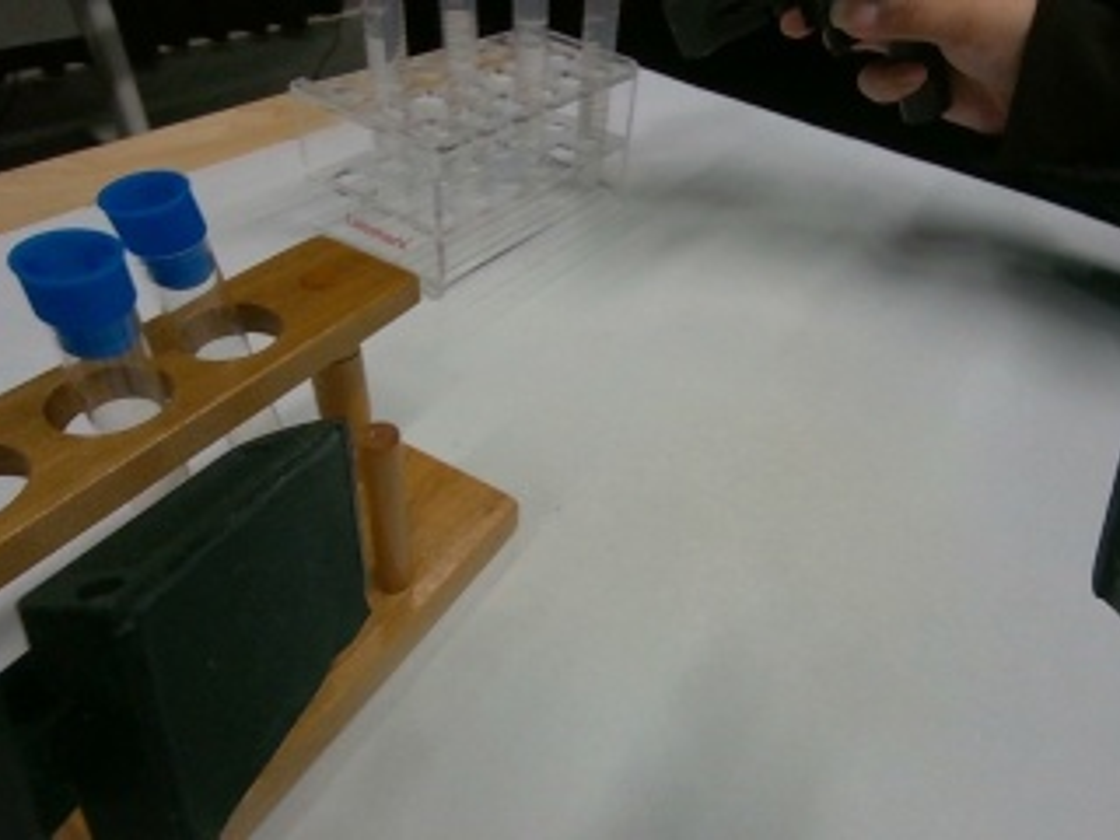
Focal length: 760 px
Q: What's the camera's distance to the blue cap seen at 68,264? In centimetres, please. Leave out the unit.
A: 12.9
Q: In the real world, how long is the blue cap seen at 68,264? In centimetres, please. Leave out the unit.
A: 2.2
